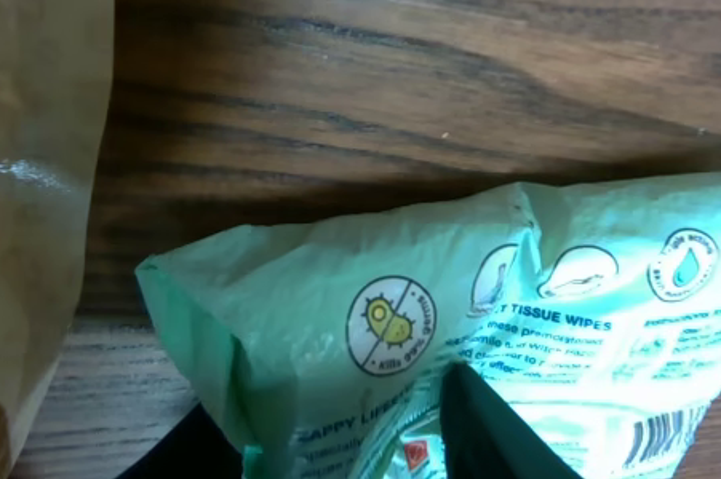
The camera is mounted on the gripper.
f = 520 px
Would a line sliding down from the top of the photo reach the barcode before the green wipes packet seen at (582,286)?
no
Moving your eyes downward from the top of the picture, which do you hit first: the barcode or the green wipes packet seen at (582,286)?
the green wipes packet
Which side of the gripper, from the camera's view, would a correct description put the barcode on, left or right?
right
